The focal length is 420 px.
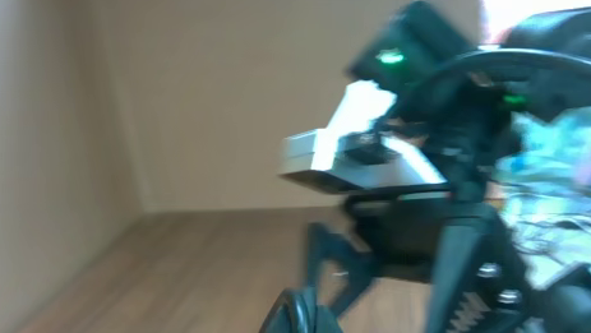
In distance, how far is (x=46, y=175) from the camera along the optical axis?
2.498ft

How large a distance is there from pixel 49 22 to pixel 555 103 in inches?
33.86

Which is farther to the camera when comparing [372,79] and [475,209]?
[372,79]

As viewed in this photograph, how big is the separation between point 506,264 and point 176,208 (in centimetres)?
93.1

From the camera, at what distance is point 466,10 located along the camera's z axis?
2.532ft

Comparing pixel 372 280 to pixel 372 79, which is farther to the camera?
pixel 372 280

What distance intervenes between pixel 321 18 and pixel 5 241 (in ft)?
2.232

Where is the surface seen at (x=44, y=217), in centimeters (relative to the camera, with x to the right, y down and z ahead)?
(-45.0, 9.2, 74.7)

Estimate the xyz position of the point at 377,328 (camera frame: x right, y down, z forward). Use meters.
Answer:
(0.112, 0.222, 0.556)

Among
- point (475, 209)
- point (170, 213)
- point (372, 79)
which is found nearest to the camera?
point (475, 209)

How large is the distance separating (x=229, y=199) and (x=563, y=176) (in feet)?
6.960

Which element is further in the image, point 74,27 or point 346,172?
point 74,27

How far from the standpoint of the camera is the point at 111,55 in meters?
0.920

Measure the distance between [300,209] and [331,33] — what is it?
38.9 cm

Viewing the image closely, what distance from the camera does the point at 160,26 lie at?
0.881m

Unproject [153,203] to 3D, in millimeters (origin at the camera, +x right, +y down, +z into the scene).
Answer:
(-354, 93, 1042)

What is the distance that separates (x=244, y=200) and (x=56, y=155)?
401mm

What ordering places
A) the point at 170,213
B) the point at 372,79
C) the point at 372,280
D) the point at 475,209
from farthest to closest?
1. the point at 170,213
2. the point at 372,280
3. the point at 372,79
4. the point at 475,209

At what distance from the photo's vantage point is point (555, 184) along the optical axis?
2.319 meters

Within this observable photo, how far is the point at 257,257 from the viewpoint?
77.6 cm

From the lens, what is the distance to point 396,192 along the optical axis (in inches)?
9.07

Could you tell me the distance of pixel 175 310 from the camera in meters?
0.655

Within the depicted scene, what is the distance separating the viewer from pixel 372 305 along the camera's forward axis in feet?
1.969
